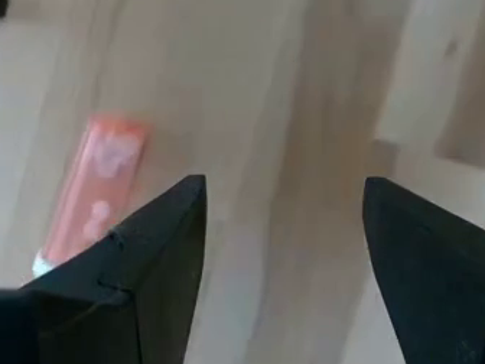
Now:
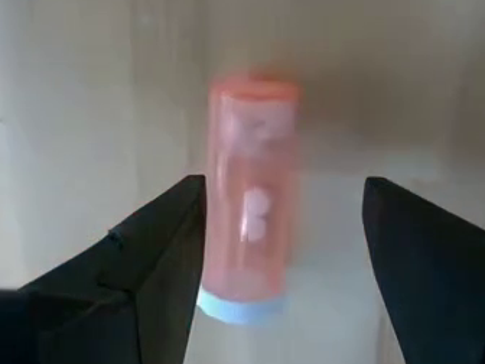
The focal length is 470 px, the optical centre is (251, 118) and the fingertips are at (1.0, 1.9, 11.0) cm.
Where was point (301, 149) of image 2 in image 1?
[140, 175]
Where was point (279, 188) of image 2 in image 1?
[116, 204]
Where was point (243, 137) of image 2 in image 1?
[102, 160]
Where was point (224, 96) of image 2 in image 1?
[97, 125]
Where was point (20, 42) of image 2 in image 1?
out of view
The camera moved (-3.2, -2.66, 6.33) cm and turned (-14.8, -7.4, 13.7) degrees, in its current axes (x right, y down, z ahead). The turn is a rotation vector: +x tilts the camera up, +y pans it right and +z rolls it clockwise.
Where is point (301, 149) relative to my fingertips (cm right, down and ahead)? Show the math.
Match in image 1: (140, 175)
Lens distortion: small
Corrected for the turn = (140, 175) rotated by (14.8, 7.4, -13.7) degrees = (204, 71)
Disparity in x = 204 - 301 = -97 px
Pixels from centre = 204 - 251 = -47 px
Depth = (focal length · move right - pixels from centre · move ahead) / disparity = (470 · (-3.2) - (-47) · 6.33) / (-97) = (-1504 - (-297.51)) / (-97) = -1206.49 / (-97) = 12.4 cm
Right of the camera = (x - centre x) · depth / focal length = (301 - 251) · 12.4 / 470 = 1.3 cm
Down from the camera = (y - centre y) · depth / focal length = (149 - 118) · 12.4 / 470 = 0.8 cm
From the fingertips = (right, down, depth) - fingertips = (1.3, 0.8, 12.4) - (1.0, 1.9, 11.0) = (0.3, -1.1, 1.4) cm
If I closed now, would that point be between the fingertips? no
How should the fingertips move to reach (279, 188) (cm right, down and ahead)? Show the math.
Match in image 1: (116, 204)
Lens distortion: small
Corrected for the turn = (116, 204) rotated by (14.8, 7.4, -13.7) degrees = (190, 103)
Disparity in x = 190 - 279 = -89 px
Pixels from centre = 190 - 251 = -61 px
Depth = (focal length · move right - pixels from centre · move ahead) / disparity = (470 · (-3.2) - (-61) · 6.33) / (-89) = (-1504 - (-386.13)) / (-89) = -1117.87 / (-89) = 12.6 cm
Right of the camera = (x - centre x) · depth / focal length = (279 - 251) · 12.6 / 470 = 0.8 cm
Down from the camera = (y - centre y) · depth / focal length = (188 - 118) · 12.6 / 470 = 1.9 cm
From the fingertips = (right, down, depth) - fingertips = (0.8, 1.9, 12.6) - (1.0, 1.9, 11.0) = (-0.2, 0.0, 1.6) cm
If I closed now, would that point be between the fingertips? maybe
